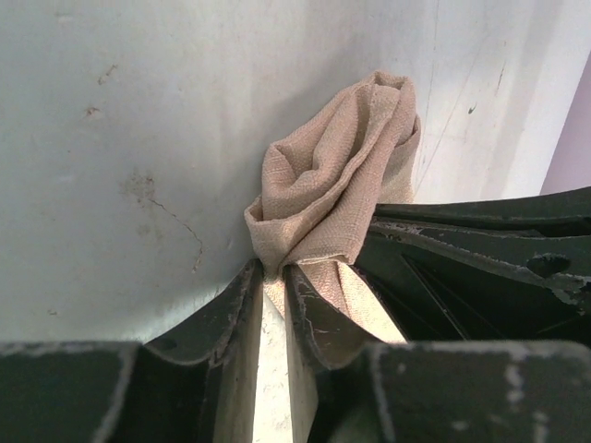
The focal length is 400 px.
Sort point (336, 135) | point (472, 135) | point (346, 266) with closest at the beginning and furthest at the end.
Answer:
point (336, 135) < point (346, 266) < point (472, 135)

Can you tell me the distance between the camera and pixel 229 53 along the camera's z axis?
0.111 meters

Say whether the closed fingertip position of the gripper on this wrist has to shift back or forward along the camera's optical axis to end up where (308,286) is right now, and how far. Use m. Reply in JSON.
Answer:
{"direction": "back", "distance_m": 0.033}

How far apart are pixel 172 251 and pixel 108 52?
5.8cm

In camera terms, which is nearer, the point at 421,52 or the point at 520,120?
the point at 421,52

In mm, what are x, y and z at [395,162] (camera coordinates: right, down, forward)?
(40, -24, 164)

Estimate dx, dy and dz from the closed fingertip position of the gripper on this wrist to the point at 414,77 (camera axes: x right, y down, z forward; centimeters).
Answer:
(6.8, -8.8, 4.7)

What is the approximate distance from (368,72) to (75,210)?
0.126 m

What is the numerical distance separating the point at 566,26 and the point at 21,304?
475mm

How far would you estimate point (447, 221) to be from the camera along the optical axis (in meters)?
0.139

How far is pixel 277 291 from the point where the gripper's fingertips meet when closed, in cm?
1.2

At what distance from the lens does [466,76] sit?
245 mm

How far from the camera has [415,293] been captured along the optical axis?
14.8 centimetres

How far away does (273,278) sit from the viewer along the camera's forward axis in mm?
149

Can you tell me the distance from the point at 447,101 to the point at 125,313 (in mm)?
209

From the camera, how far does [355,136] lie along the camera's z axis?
13.8 centimetres

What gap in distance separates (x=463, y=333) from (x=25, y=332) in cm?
13.2

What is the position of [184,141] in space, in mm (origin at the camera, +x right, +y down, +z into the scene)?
(-31, -22, 109)

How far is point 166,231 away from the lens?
115mm

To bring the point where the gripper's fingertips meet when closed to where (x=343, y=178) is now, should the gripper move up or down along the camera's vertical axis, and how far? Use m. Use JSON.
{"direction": "up", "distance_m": 0.032}

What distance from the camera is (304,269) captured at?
0.484 feet

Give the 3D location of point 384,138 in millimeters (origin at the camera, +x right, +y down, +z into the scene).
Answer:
(30, -28, 137)

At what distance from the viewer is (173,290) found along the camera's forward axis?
0.125 metres

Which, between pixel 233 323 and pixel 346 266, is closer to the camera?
pixel 233 323

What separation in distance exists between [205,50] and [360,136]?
0.060 meters

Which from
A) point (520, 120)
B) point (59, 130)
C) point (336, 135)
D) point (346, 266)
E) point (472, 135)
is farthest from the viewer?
point (520, 120)

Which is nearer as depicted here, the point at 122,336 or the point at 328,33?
the point at 122,336
